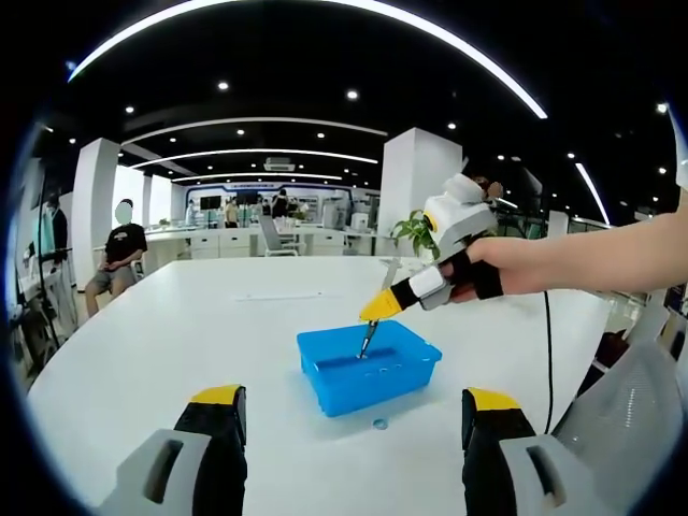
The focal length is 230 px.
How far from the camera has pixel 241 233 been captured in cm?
235.4

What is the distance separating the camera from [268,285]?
0.662 m

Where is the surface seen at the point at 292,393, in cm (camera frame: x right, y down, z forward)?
(-8.2, 14.6, 25.7)

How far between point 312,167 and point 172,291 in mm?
4948

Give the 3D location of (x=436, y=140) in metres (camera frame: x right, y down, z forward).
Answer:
(1.240, -2.176, 2.866)

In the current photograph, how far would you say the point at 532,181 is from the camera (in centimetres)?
134.3

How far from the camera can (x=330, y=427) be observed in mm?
213

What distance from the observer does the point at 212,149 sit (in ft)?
11.795

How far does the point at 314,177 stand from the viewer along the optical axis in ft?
15.609

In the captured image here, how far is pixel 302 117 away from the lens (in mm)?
2902

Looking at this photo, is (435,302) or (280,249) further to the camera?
(280,249)

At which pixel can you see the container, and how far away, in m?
[369, 366], 0.328 m

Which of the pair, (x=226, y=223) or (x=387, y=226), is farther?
(x=226, y=223)

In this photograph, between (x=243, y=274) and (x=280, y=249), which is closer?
(x=243, y=274)

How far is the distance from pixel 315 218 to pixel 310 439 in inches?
197.84

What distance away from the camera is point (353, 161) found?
15.306 ft

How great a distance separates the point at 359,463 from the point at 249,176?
19.135 ft

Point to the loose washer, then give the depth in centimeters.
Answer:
(377, 425), 22.1 centimeters

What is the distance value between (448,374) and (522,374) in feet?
0.488
